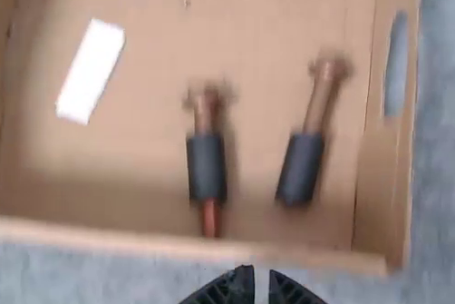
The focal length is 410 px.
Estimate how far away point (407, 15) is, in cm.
16.3
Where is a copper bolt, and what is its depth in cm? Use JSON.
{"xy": [329, 70], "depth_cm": 19.8}
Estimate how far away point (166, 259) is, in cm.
20.3
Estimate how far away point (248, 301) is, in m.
0.118
